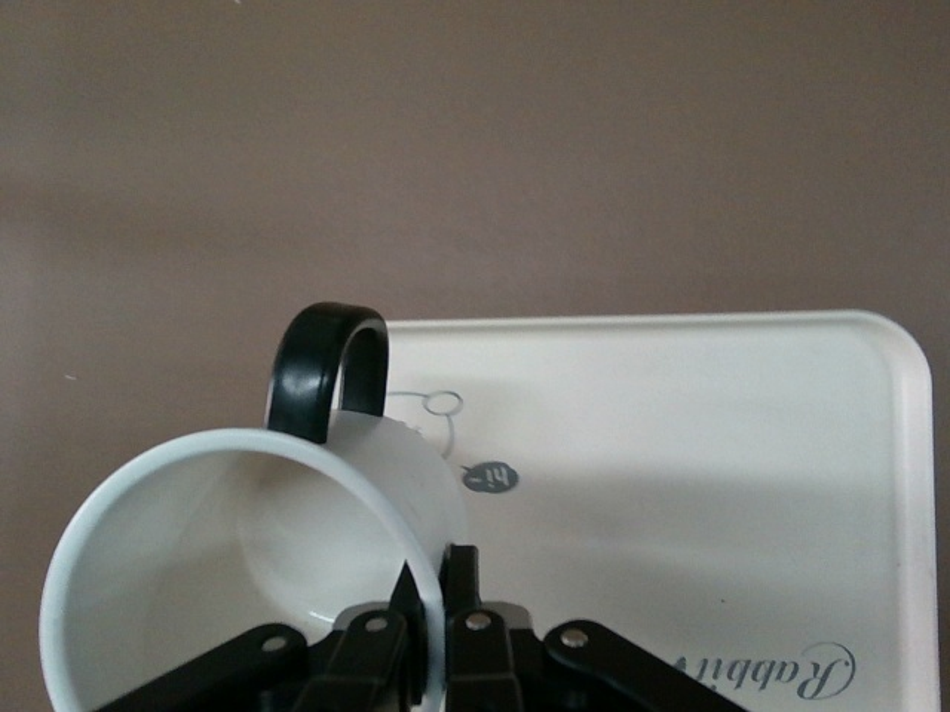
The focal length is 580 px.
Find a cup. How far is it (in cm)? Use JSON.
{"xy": [232, 530], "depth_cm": 17.5}
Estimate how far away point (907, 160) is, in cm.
27.3
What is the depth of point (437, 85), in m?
0.299
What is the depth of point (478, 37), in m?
0.297
